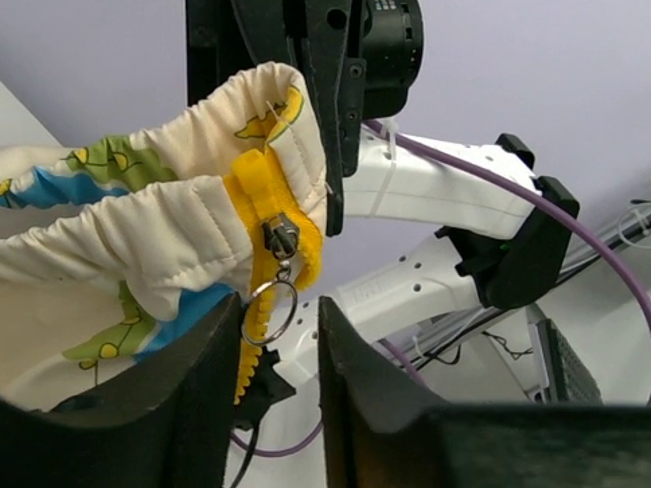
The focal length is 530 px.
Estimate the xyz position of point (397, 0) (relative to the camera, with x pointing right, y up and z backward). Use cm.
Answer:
(3.9, 13.4, -28.9)

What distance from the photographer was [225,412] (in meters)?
0.114

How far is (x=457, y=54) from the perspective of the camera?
68.0 cm

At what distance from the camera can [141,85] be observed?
67.8 cm

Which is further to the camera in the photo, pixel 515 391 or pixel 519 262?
pixel 515 391

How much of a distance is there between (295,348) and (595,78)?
54.0 cm

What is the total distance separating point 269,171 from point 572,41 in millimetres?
685

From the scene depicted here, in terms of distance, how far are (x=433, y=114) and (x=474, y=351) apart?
37.9 cm

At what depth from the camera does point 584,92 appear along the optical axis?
0.708 metres

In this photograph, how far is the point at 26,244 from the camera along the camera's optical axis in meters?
0.132

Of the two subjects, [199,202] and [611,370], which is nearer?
[199,202]

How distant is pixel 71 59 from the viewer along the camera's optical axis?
0.661m

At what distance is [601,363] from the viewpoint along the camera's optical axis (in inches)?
38.24

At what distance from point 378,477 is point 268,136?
0.352 ft

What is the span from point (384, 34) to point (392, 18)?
1.0cm

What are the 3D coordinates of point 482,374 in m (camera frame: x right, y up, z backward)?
(0.250, -0.209, -0.856)

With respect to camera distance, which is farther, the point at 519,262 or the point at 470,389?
the point at 470,389

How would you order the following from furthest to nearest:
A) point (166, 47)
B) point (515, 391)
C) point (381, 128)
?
1. point (515, 391)
2. point (166, 47)
3. point (381, 128)

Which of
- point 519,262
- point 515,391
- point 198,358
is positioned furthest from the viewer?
point 515,391

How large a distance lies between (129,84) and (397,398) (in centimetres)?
69.6

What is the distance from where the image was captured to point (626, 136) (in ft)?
2.417

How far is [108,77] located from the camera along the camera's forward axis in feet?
2.205

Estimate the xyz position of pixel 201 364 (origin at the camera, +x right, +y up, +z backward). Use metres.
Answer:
(-0.022, -0.022, -0.093)
